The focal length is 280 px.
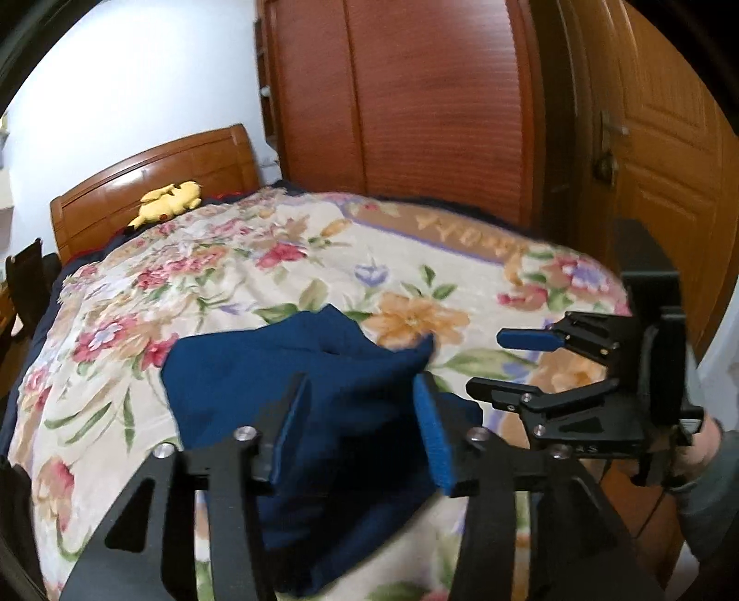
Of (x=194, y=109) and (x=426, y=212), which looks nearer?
(x=426, y=212)

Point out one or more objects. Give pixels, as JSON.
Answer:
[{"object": "navy sweater", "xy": [239, 377]}]

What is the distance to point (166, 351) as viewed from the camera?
0.405m

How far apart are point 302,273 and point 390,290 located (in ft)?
0.624

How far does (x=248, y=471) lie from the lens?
2.53 inches

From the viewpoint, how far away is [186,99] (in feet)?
3.716

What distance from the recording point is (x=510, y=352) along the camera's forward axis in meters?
0.323

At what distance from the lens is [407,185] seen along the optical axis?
2.874 ft

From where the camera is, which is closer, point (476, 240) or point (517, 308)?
point (517, 308)

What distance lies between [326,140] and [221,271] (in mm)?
813

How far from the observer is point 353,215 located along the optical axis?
0.738m

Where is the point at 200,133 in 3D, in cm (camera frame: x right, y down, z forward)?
(-98.1, -106.8, 127.7)

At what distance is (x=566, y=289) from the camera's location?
375 millimetres

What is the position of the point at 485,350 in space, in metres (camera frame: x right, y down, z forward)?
(0.157, 0.051, 0.337)

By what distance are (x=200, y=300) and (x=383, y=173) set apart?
741 mm

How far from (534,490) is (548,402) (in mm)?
110

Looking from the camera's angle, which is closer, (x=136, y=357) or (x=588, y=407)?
(x=588, y=407)

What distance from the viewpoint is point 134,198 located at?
1131mm
